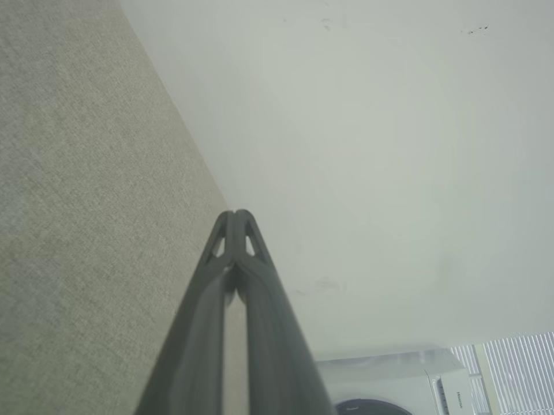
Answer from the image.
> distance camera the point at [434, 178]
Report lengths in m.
0.692 metres
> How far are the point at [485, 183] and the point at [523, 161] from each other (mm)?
84 millimetres
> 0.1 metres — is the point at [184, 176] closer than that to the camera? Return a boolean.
false
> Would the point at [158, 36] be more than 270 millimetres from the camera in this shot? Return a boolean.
true
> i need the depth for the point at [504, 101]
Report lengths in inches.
22.5 inches
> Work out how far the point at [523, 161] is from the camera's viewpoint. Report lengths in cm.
64.2 centimetres
